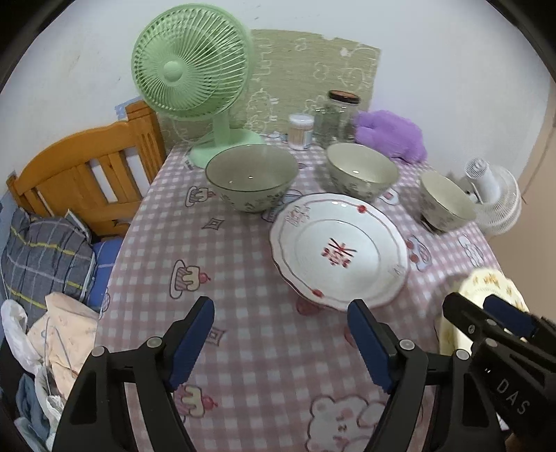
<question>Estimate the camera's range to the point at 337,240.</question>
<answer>~283 mm</answer>
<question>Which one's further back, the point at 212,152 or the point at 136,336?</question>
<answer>the point at 212,152</answer>
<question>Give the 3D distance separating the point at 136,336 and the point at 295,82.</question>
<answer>~573 mm</answer>
